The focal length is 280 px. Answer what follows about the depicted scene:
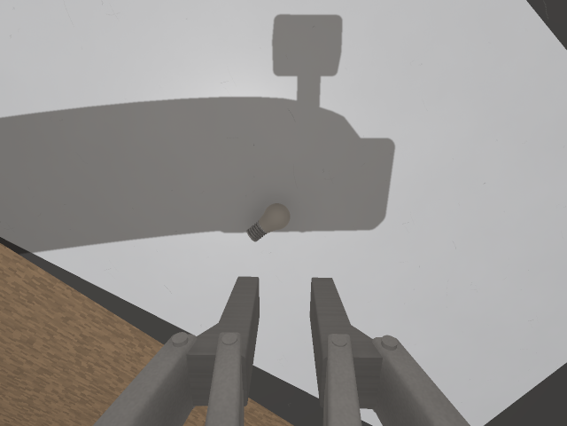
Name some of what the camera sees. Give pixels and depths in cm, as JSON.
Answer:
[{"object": "bulb", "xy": [269, 221], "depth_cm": 20.2}]

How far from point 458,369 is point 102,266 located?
0.347m

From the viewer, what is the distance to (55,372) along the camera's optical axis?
130.2cm

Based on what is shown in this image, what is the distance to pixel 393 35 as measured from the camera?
182mm

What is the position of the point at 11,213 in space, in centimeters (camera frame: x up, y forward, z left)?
(0.0, 20.8, 20.0)

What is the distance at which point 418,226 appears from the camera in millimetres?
230

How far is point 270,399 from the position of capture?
289mm

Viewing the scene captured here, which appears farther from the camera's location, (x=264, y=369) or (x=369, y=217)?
(x=264, y=369)

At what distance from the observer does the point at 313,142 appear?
7.98 inches

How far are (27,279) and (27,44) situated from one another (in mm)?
1348

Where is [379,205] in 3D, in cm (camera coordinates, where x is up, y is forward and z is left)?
(0.6, 22.2, -7.5)

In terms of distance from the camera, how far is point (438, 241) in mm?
236

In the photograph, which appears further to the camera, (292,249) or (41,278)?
(41,278)

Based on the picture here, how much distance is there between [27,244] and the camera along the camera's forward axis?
21.7 centimetres

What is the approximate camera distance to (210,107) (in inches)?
7.53

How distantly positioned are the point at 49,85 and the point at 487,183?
317 millimetres

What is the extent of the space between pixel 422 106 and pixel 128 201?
223mm

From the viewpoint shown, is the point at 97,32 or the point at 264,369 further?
the point at 264,369
